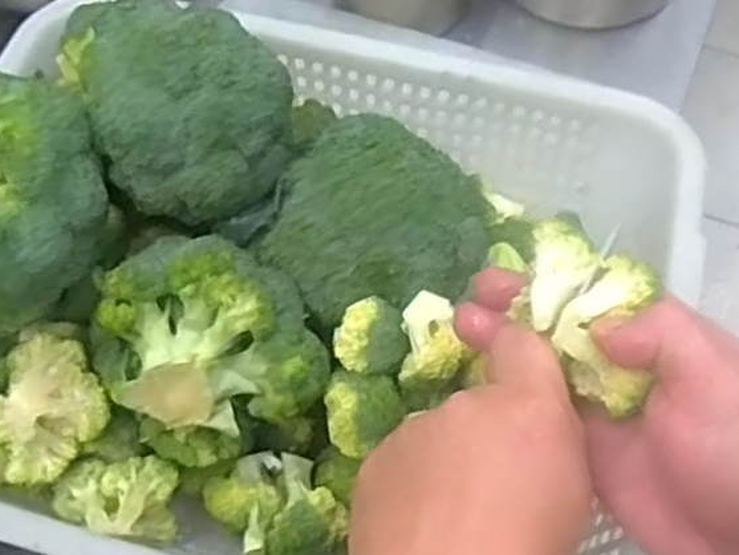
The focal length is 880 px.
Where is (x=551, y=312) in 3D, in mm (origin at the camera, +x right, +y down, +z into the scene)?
(69, 13, 331)

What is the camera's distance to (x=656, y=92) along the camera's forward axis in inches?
28.91

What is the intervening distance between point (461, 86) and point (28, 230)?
0.24m

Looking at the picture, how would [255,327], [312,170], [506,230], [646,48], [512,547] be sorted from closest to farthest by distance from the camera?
[512,547], [255,327], [312,170], [506,230], [646,48]

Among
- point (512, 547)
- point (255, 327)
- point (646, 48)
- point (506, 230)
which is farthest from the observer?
point (646, 48)

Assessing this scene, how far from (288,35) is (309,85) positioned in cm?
3.5

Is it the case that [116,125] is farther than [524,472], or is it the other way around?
[116,125]

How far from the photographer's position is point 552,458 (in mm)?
292

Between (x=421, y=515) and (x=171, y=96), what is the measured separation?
224 millimetres

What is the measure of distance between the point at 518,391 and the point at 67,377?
8.64 inches

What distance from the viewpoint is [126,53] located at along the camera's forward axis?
0.41m

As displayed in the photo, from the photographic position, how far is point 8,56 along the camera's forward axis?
1.665 feet

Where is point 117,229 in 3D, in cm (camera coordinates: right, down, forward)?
(-13.2, -2.5, 46.9)

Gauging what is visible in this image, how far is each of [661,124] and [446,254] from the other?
133 mm

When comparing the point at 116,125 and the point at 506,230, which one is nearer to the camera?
the point at 116,125

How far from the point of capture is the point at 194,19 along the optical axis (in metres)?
0.42

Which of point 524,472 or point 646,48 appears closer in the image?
point 524,472

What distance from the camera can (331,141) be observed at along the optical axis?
45.6 centimetres

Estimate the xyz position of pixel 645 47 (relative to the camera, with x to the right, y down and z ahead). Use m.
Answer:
(0.229, -0.191, 0.720)

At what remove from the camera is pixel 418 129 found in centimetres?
51.3

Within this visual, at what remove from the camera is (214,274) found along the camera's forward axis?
395mm

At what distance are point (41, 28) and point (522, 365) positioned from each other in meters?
0.35

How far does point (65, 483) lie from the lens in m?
0.42
